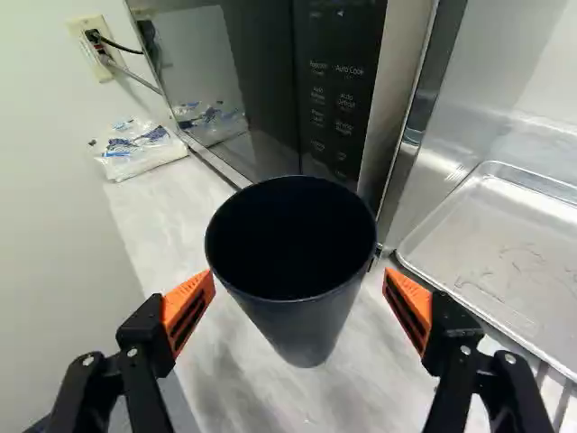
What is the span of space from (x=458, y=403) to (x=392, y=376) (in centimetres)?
14.1

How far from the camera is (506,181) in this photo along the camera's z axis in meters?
0.38

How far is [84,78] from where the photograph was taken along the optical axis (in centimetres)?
44.2

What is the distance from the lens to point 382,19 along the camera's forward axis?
0.10 m

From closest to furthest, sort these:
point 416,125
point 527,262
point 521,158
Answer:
point 416,125 < point 527,262 < point 521,158

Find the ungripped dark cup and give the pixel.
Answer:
(306, 329)

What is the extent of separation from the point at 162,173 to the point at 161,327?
44.6 cm

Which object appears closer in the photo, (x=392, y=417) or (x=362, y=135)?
(x=362, y=135)

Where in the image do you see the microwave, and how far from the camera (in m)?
(338,98), 0.135 m

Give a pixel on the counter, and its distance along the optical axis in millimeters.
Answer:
[217, 380], 207 millimeters

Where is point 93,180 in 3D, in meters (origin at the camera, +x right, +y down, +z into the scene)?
(-0.511, -0.111, 0.533)

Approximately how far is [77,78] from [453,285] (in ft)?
2.54

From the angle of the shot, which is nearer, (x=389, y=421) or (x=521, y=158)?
(x=389, y=421)

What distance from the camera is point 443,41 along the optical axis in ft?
0.31

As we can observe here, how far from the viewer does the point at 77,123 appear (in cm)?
47.3

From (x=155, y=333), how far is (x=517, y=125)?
56.4 cm

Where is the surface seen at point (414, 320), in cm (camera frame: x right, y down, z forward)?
(7.2, 5.9, 13.3)

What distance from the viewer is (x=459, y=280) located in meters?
0.26

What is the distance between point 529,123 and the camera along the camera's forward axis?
348 mm

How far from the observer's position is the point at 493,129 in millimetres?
305
